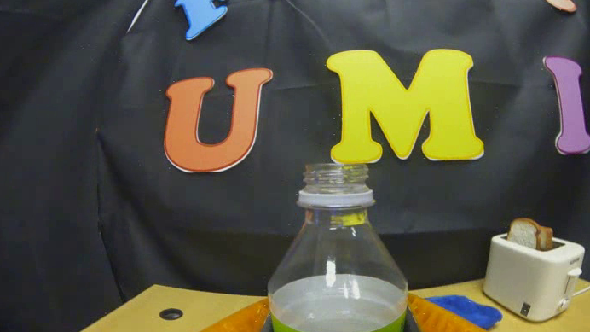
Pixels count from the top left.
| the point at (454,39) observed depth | 50 cm |
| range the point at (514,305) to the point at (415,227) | 28 cm |
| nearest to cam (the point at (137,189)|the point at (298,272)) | the point at (298,272) |
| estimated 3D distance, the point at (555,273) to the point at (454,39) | 60 cm |
